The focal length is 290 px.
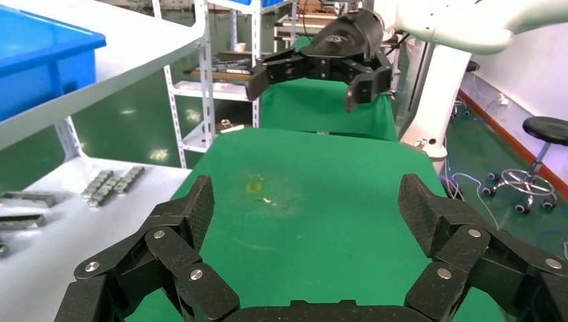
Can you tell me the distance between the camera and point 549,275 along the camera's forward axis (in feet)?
0.290

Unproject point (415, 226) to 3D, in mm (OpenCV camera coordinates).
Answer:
(62, 31, 139)

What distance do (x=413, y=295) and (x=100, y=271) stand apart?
0.091 metres

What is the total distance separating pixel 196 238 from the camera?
0.406 ft

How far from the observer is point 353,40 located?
362mm

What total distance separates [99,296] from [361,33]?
372mm

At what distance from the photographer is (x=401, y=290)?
441mm

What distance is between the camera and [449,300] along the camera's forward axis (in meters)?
0.075

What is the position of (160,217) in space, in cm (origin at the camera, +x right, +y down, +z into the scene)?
(-5.0, 2.3, 11.6)

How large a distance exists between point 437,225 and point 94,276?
4.84 inches

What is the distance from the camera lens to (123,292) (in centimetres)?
9.7

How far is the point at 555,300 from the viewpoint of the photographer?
8.3 cm

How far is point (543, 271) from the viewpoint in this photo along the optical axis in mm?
90

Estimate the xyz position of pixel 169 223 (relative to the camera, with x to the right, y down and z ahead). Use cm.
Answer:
(-4.4, 2.4, 11.2)

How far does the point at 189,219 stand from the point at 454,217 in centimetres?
10.6

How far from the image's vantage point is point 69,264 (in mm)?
538
